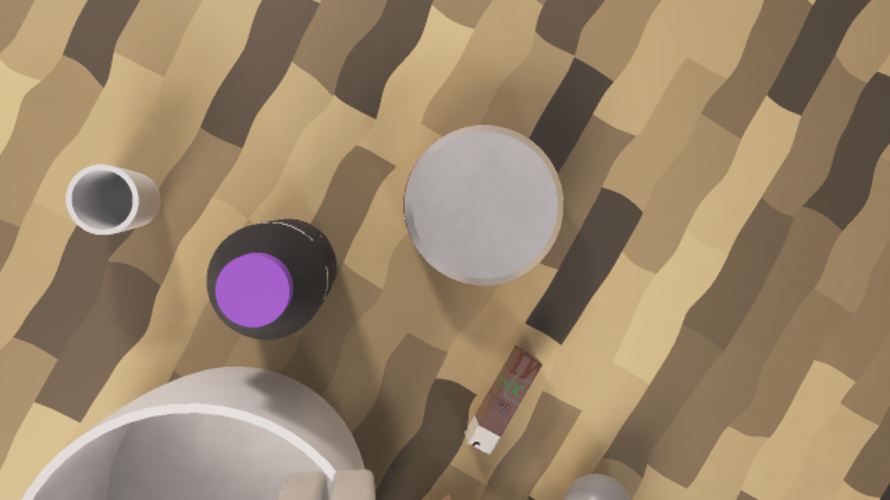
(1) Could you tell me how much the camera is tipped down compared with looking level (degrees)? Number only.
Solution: 84
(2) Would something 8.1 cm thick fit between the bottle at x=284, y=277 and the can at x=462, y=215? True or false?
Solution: False.
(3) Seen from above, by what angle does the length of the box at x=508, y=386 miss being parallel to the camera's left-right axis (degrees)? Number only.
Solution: 60
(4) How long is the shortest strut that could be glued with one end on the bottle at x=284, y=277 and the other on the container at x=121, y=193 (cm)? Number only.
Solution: 4.8
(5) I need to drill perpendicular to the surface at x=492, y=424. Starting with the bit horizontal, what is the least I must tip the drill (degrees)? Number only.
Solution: 90
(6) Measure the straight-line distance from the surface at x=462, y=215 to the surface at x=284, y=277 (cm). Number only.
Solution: 11.9
